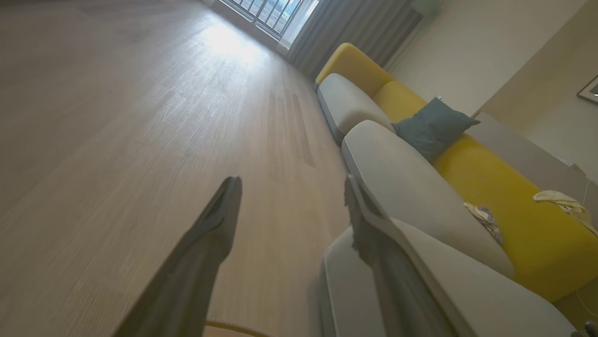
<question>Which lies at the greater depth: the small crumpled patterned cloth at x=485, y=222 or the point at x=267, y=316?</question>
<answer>The small crumpled patterned cloth at x=485, y=222.</answer>
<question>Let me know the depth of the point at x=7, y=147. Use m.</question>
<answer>0.575 m.</answer>
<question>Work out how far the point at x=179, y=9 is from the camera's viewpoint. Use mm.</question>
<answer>2161 mm.</answer>
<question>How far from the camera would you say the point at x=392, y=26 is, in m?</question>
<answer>3.290 m.</answer>
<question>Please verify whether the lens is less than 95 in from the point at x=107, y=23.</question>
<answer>Yes.</answer>
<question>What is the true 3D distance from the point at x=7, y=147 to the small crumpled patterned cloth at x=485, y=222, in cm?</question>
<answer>174.3 cm.</answer>
